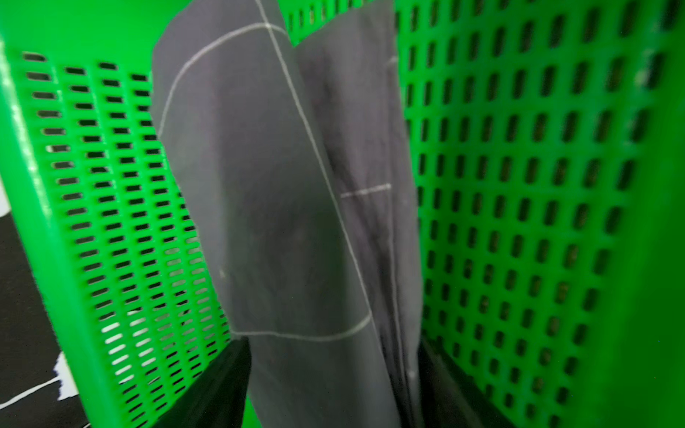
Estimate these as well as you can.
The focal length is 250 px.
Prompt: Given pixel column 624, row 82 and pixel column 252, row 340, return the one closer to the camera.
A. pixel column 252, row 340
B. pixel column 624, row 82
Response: B.

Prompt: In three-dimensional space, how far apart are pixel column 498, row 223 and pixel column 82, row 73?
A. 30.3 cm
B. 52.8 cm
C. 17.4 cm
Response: C.

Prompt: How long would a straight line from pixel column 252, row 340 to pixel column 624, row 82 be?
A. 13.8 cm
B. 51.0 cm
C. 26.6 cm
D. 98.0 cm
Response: A.

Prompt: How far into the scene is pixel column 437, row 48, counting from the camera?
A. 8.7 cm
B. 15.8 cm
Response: A.

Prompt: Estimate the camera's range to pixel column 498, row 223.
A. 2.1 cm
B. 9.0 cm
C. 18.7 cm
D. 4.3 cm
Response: B.

